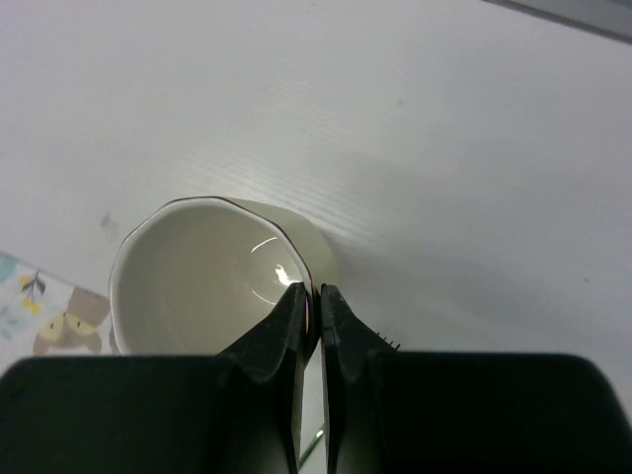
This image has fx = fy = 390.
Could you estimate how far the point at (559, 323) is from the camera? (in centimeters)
The depth is 26.6 centimeters.

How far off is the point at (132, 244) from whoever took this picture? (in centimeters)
14.8 centimeters.

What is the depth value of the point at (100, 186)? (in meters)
It's roughly 0.307 meters from the lens.

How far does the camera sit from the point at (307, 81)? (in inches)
Depth: 11.7 inches.

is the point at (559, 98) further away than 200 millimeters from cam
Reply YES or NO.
YES

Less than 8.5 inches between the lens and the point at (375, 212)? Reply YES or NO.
NO

